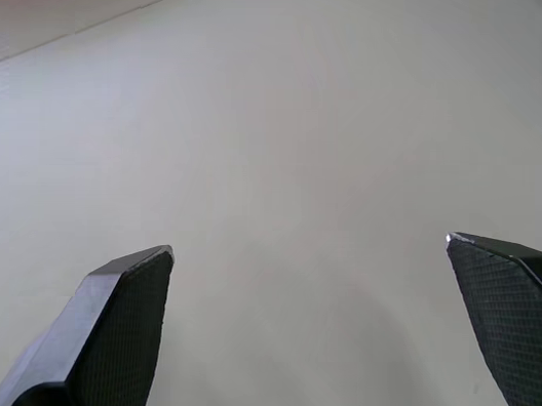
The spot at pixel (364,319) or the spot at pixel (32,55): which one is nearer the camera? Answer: The spot at pixel (364,319).
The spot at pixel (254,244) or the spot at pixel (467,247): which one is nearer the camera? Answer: The spot at pixel (467,247).
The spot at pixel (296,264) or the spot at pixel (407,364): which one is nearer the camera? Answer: The spot at pixel (407,364).
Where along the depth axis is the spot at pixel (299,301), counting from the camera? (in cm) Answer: About 14.2 cm.
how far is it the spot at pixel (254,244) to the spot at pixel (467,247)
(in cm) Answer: About 8.1 cm.
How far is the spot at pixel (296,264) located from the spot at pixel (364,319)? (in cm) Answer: About 3.1 cm.
